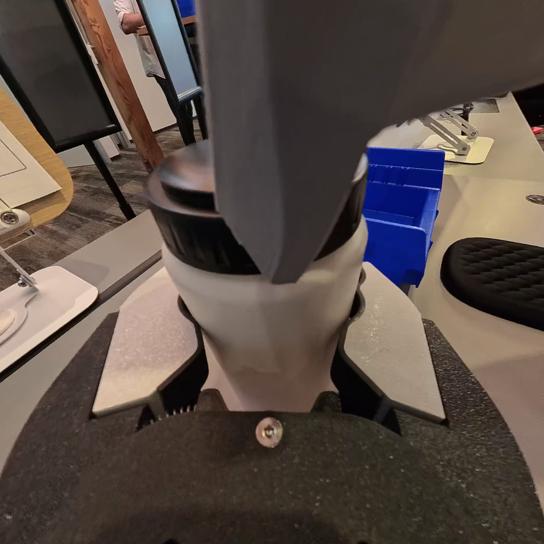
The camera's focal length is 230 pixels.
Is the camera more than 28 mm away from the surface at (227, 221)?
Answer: yes
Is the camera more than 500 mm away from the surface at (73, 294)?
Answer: no
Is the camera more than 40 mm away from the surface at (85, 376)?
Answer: yes
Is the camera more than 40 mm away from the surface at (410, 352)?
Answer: yes
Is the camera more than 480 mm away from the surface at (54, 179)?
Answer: no
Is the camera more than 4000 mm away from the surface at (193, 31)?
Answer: no
